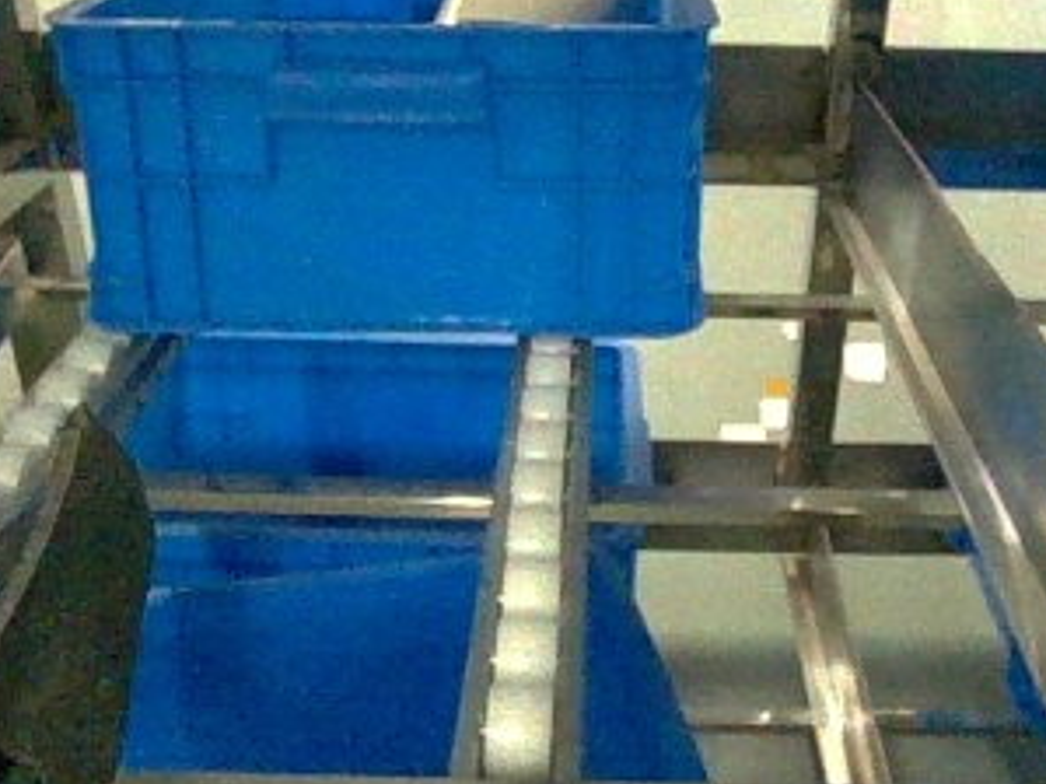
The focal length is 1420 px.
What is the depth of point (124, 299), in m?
0.705
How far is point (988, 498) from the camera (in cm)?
64.5
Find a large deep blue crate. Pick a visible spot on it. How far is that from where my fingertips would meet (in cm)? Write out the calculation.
Where the fingertips would meet: at (751, 504), depth: about 10.0 cm
Large deep blue crate: at (316, 159), depth: about 68.1 cm
Forward = object depth - fingertip depth = 68.1 - 10.0 = 58.1 cm
Right of the fingertips: about -15.8 cm
Down from the fingertips: about -3.4 cm
Distance = sqrt(forward^2 + right^2 + down^2) = sqrt(58.1^2 + (-15.8)^2 + (-3.4)^2) = 60.3 cm
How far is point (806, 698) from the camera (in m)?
1.140
